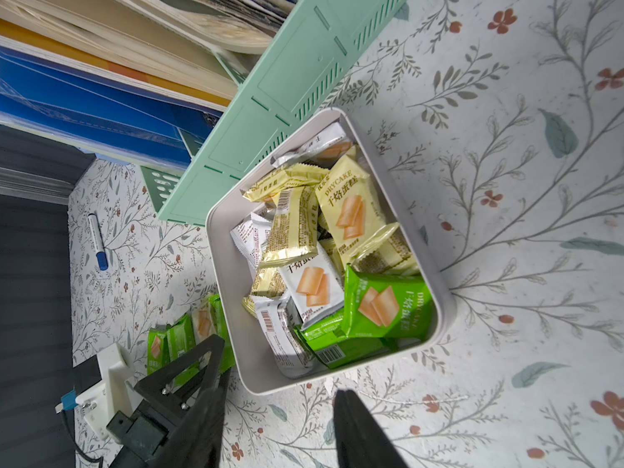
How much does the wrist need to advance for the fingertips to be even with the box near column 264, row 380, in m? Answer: 0.123
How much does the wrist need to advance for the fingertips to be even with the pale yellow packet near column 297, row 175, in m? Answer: 0.180
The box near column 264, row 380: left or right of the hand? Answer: left
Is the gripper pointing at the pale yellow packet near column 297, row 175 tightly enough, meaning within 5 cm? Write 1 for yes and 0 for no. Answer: 1
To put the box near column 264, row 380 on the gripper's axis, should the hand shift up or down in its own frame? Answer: down
